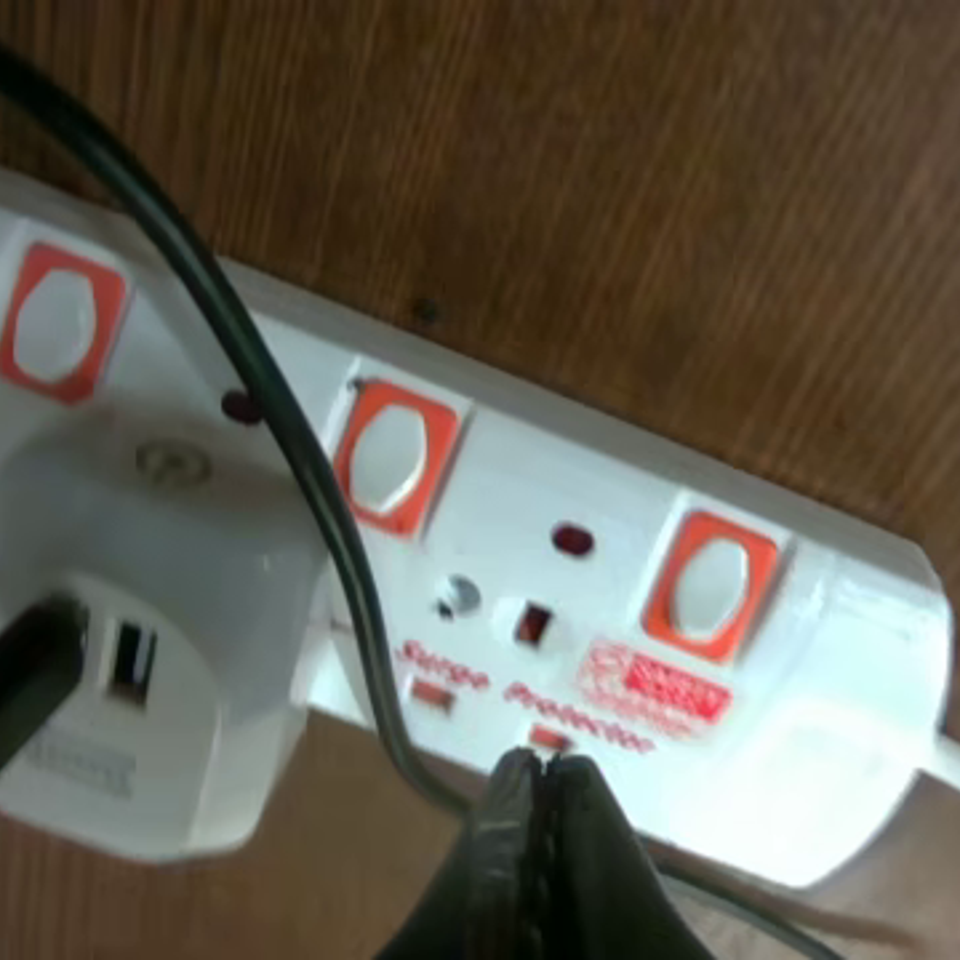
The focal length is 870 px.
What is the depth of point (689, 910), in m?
0.205
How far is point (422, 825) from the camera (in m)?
0.203
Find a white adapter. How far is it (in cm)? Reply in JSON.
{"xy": [140, 521], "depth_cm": 10.7}
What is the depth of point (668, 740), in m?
0.148
